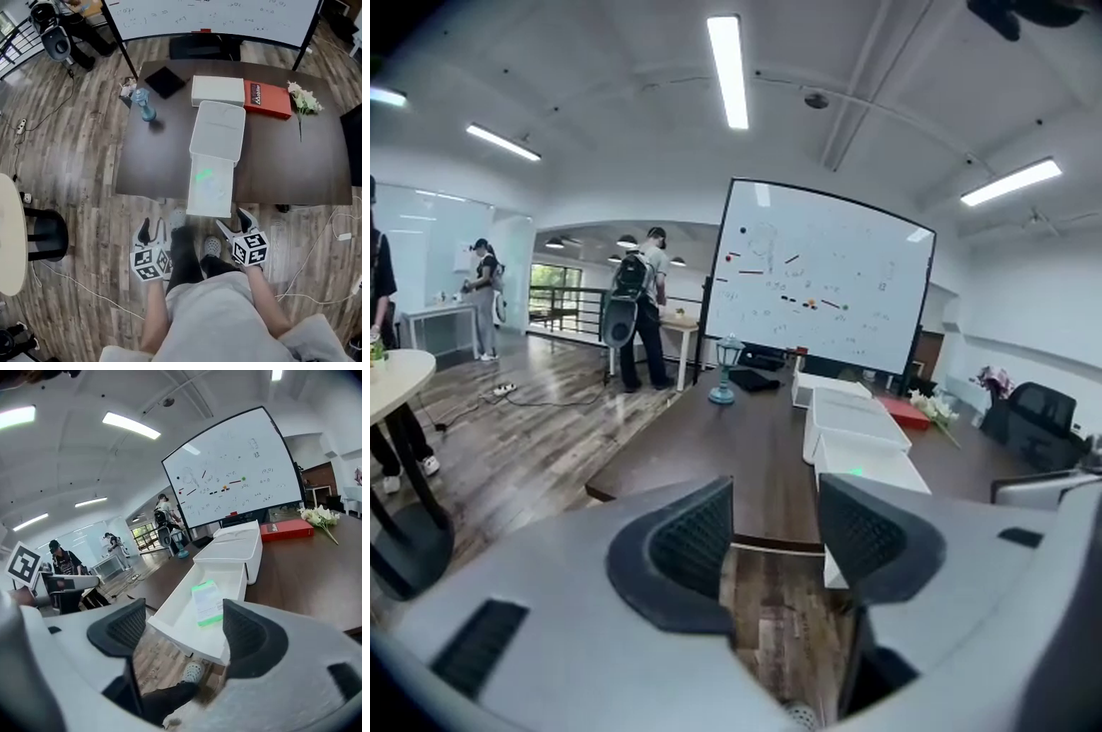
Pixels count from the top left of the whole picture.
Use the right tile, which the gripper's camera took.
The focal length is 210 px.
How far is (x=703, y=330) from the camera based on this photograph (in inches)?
47.07

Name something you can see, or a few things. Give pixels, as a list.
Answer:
- package (855, 473)

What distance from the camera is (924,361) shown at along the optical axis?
10.044 ft

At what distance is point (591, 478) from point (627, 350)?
6.454 feet

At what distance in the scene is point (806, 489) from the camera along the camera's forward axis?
317 millimetres

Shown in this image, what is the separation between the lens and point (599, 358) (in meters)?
3.026

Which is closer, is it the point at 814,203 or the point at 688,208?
the point at 814,203

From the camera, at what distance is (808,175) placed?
244.2cm

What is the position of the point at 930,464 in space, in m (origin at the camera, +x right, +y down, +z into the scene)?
(0.457, 0.246, 0.365)

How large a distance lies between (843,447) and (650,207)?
403.3cm

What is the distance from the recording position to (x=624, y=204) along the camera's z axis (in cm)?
297.0

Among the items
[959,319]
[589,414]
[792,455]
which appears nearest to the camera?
[792,455]

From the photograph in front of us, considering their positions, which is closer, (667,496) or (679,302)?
(667,496)

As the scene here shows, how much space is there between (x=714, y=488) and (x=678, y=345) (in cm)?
327.4

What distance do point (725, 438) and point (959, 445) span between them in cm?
73.6

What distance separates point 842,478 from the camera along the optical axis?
9.0cm

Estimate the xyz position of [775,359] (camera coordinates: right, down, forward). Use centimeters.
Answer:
(32.9, -5.5, 178.8)

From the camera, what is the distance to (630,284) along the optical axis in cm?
169.9
